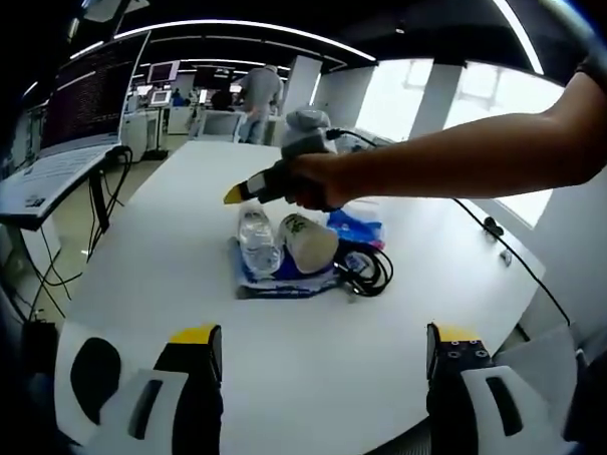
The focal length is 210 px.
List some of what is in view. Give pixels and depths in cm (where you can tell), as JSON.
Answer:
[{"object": "laptop", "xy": [45, 177]}, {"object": "white table", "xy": [307, 342], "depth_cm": 22.4}, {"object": "black mouse", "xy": [93, 372]}, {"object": "clear water bottle", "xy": [259, 241]}, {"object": "white paper cup", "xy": [309, 241], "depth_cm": 28.4}, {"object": "blue packet", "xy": [358, 225], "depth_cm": 44.3}]

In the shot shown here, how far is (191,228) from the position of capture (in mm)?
355

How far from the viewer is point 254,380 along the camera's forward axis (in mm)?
170

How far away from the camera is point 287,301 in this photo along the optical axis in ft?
0.89

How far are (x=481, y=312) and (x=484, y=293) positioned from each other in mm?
97

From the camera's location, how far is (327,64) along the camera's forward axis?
4.66 meters

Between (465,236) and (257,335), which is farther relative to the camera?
(465,236)

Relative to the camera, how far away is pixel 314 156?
0.27 m

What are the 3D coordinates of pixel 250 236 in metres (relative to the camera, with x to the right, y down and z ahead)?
(-0.077, 0.012, 0.303)

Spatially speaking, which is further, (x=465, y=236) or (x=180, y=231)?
(x=465, y=236)

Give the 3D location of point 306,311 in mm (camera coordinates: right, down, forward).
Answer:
(3, 110, 264)

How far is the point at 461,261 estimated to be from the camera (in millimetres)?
487

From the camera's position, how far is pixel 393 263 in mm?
404

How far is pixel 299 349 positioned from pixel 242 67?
6.71 metres

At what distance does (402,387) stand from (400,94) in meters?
4.16

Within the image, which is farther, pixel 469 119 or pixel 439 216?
pixel 469 119

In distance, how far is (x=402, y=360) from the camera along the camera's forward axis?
0.21m

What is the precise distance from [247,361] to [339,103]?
18.992 ft
